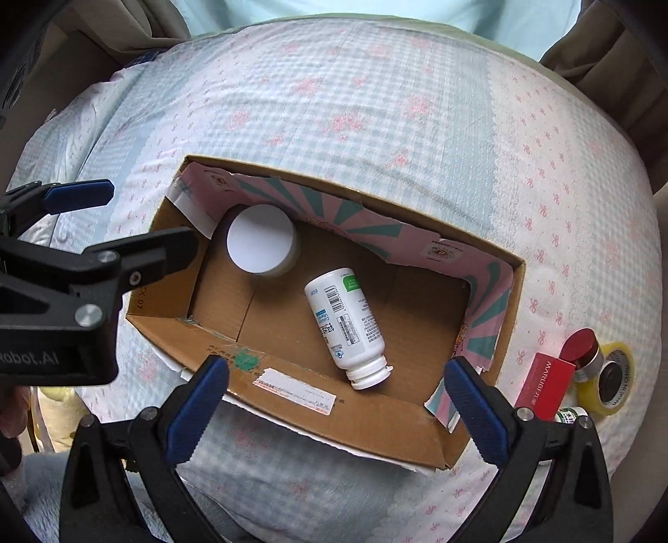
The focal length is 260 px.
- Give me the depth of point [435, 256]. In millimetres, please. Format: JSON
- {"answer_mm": 202}
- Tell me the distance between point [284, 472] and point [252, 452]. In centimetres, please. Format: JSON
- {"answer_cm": 4.5}
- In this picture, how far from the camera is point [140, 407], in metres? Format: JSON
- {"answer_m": 0.268}
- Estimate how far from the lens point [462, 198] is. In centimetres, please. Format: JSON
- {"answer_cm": 24.6}
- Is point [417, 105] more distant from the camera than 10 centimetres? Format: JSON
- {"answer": true}
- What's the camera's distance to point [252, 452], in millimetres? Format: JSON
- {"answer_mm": 241}
